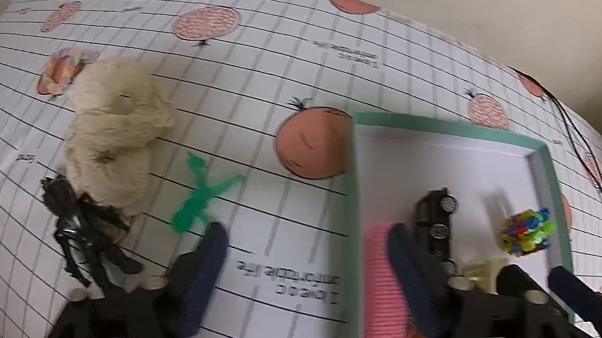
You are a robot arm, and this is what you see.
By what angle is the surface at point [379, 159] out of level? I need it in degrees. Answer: About 1°
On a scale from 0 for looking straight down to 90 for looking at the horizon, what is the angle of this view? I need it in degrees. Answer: About 25°
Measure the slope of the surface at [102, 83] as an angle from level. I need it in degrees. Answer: About 35°
